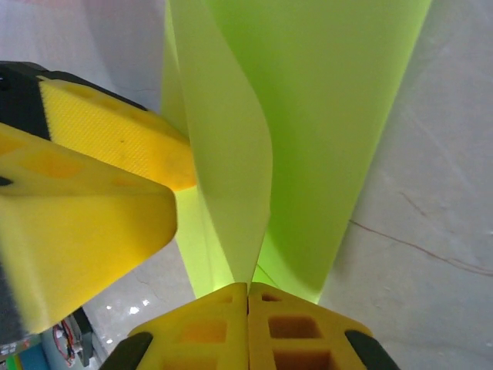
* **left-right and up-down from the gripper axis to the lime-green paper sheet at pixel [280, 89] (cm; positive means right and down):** 1, -6
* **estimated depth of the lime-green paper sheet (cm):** 8
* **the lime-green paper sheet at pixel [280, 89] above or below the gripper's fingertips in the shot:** above
